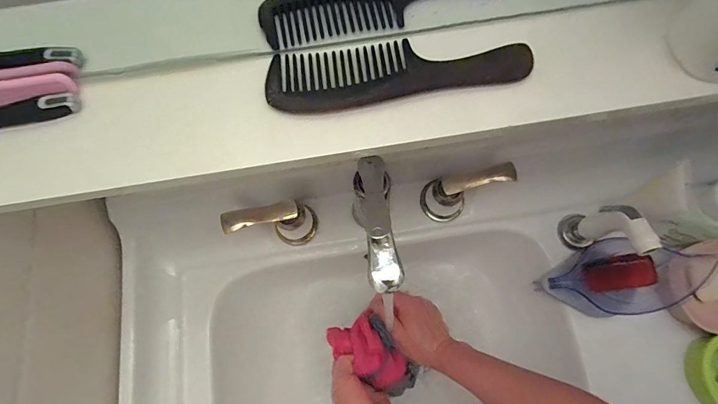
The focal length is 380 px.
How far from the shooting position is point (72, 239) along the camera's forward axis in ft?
1.43

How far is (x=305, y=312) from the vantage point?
1.994ft

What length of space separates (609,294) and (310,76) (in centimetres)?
45.1

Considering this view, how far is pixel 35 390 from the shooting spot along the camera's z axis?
36.3 cm

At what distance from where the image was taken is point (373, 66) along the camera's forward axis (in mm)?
281

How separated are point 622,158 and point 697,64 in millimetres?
284

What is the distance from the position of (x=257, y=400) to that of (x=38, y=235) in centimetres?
34.6

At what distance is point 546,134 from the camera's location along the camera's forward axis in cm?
53.5

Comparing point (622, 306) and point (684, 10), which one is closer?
point (684, 10)

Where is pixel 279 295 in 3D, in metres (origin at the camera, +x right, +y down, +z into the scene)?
(-0.126, 0.148, 0.596)

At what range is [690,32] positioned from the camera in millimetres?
267

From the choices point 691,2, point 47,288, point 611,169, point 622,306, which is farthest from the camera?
point 611,169

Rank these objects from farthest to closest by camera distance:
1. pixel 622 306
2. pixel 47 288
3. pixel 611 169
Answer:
pixel 611 169, pixel 622 306, pixel 47 288

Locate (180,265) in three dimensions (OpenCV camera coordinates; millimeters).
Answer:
(-253, 90, 533)

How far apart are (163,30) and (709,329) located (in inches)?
27.59

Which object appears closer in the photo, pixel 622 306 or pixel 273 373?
pixel 622 306

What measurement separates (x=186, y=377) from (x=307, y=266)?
8.91 inches

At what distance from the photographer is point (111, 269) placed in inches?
19.12

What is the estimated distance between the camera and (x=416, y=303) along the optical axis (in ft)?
1.72

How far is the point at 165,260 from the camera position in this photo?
52.4 cm

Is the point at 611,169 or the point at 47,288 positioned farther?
the point at 611,169

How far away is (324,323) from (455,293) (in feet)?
0.73

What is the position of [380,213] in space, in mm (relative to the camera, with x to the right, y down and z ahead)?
(20, 11, 359)
